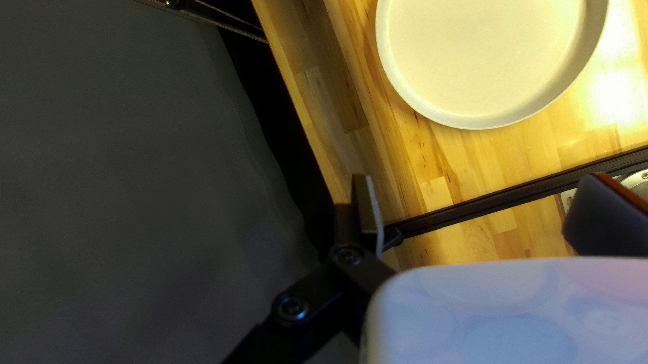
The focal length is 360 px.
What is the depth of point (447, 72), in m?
0.440
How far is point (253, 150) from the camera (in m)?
0.599
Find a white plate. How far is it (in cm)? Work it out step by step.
Pixel: (484, 57)
Opposite edges: (382, 64), (585, 64)
Apparent span = 585 - 382 = 203 px
Real span ≈ 22.5 cm
Distance from the camera = focal length · real span / apparent span = 360 · 22.5 / 203 = 39.9 cm
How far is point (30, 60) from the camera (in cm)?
33.1
